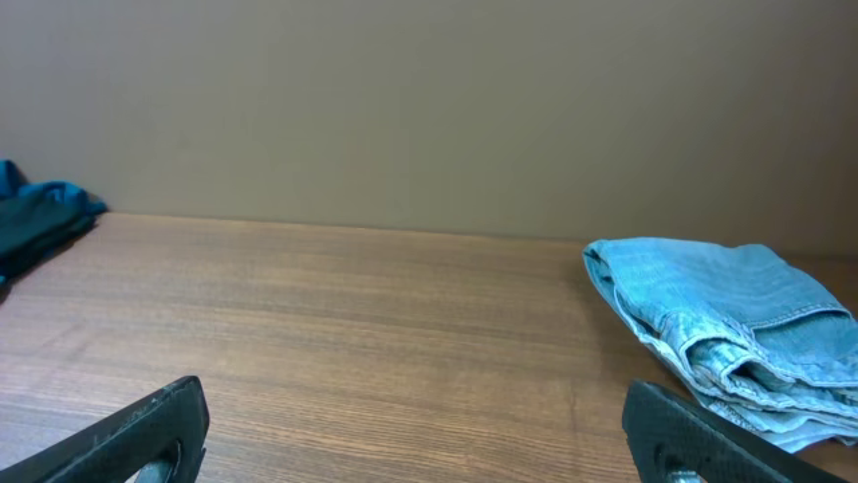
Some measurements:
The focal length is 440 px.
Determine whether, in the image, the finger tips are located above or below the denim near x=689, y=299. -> The finger tips appear below the denim near x=689, y=299 in the image.
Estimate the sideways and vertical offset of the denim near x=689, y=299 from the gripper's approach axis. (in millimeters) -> Go 225 millimeters to the right and 129 millimeters down.
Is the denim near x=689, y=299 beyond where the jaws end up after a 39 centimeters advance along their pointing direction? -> no
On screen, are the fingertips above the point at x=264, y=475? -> Yes.
